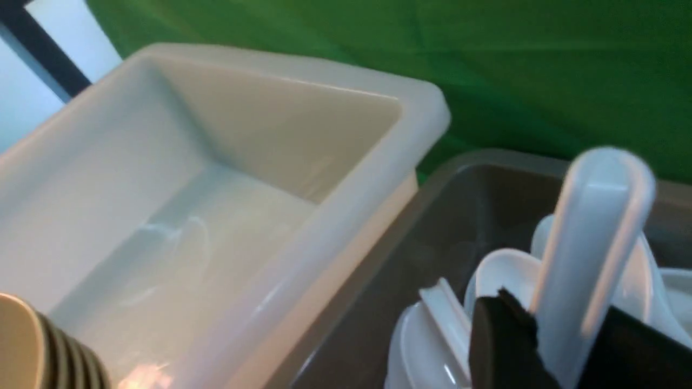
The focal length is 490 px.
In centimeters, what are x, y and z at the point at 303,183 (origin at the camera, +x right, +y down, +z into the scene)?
(-5.2, -2.0, 48.9)

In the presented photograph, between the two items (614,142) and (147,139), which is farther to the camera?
(147,139)

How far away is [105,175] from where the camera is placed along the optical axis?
526 millimetres

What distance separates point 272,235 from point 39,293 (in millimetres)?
245

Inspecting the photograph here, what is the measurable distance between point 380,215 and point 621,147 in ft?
0.459

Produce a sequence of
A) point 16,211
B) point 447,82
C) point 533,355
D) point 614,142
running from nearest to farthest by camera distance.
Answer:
point 533,355 → point 614,142 → point 447,82 → point 16,211

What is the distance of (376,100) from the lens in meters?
0.321

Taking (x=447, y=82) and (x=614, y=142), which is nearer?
(x=614, y=142)

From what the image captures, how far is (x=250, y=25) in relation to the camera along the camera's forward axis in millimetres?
437

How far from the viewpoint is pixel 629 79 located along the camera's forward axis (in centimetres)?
24.4

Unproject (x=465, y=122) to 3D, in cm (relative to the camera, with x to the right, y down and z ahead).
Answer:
(7.6, -5.6, 34.2)

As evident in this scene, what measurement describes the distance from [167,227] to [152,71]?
6.80 inches

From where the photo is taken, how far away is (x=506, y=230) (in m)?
0.341

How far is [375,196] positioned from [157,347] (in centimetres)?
28.3

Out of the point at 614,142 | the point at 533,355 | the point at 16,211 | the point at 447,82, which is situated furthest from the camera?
the point at 16,211

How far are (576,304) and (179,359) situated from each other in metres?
0.189

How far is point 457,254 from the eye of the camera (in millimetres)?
332

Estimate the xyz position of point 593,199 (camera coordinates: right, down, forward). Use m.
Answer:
(0.040, -0.001, 0.082)

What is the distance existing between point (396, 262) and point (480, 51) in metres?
0.135

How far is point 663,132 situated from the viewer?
0.250 metres

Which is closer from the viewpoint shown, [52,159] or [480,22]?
[480,22]

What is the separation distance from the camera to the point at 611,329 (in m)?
0.092

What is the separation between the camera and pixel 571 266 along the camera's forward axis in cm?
8.9
